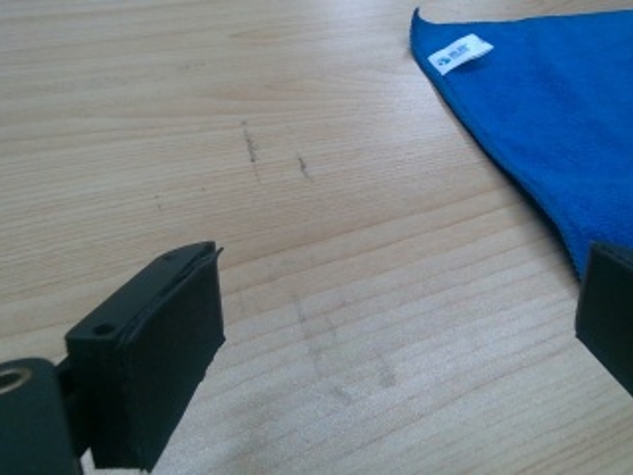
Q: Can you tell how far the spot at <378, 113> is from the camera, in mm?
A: 222mm
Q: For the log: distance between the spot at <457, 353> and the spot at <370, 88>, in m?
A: 0.153m
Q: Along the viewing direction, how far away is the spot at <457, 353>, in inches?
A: 5.8in
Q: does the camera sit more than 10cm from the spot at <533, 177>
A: yes
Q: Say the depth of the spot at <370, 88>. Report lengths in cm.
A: 23.5cm
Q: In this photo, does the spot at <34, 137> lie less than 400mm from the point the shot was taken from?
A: yes
